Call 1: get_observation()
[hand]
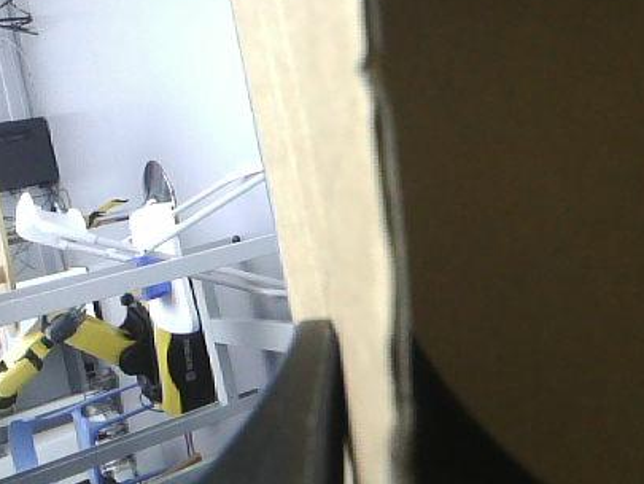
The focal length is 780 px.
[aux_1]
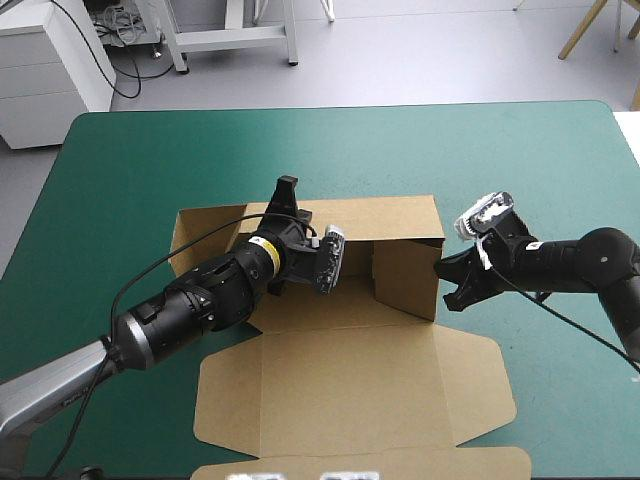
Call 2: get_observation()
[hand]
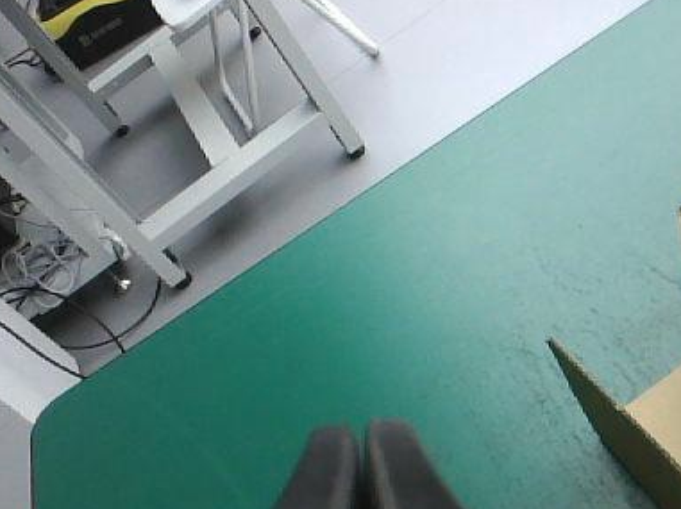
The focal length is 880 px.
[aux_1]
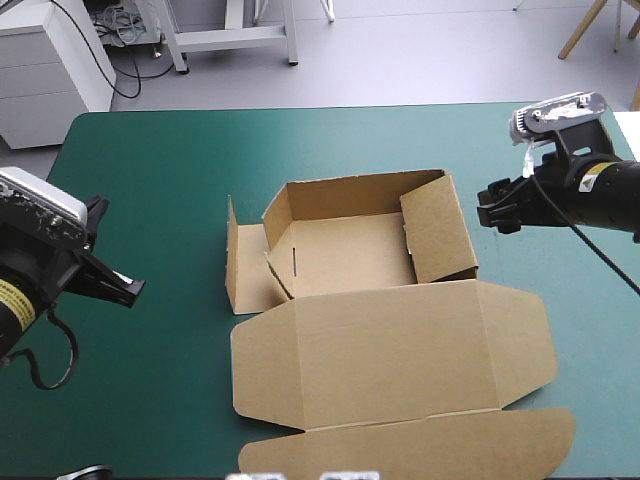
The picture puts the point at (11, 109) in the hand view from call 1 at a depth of four hundred sixty-four centimetres.
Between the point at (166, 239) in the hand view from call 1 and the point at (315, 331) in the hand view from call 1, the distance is two hundred eight centimetres.
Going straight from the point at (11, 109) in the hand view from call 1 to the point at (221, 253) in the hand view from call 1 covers three hundred thirty-five centimetres.
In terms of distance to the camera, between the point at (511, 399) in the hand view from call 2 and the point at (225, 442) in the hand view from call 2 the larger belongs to the point at (225, 442) in the hand view from call 2.
